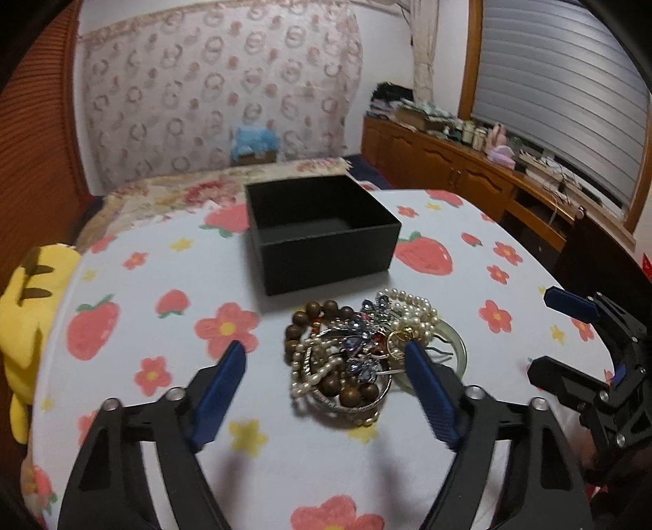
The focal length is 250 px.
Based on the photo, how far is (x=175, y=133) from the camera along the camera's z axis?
1.443 m

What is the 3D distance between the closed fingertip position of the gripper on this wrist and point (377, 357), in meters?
0.047

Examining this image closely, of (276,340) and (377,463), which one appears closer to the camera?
(377,463)

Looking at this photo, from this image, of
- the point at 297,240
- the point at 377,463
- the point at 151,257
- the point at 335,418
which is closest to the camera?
the point at 377,463

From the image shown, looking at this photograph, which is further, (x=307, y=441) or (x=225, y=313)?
(x=225, y=313)

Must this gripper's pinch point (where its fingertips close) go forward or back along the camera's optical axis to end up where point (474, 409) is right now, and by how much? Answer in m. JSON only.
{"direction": "back", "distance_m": 0.073}

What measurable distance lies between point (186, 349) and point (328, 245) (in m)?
0.144

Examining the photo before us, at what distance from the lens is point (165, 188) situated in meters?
1.027

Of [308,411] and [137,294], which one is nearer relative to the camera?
[308,411]

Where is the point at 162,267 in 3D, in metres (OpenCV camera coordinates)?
(-0.182, -0.012, 0.238)

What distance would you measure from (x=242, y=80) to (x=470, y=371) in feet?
7.028

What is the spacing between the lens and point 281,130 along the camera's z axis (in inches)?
70.73

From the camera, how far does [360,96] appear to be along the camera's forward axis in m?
1.797

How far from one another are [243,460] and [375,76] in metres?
2.508

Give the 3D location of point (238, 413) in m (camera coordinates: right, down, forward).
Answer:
(-0.058, 0.090, 0.142)

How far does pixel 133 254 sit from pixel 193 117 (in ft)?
6.053

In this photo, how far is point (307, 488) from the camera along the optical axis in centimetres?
11.0

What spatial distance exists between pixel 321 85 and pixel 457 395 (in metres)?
2.236

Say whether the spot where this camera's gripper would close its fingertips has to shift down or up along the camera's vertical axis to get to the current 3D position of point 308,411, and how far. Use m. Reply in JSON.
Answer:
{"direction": "down", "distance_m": 0.054}

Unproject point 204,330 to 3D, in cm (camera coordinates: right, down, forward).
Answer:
(-10.0, 4.4, 18.8)

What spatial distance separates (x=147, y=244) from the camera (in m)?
0.265

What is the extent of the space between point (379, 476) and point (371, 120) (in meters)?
2.346

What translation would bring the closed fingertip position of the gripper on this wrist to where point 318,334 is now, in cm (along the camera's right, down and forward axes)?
(-0.4, 0.3, 3.4)

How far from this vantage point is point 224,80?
1341 mm

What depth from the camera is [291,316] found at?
20.7 centimetres

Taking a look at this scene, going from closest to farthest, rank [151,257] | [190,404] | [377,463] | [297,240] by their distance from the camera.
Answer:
1. [190,404]
2. [377,463]
3. [297,240]
4. [151,257]

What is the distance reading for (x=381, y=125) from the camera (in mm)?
1800
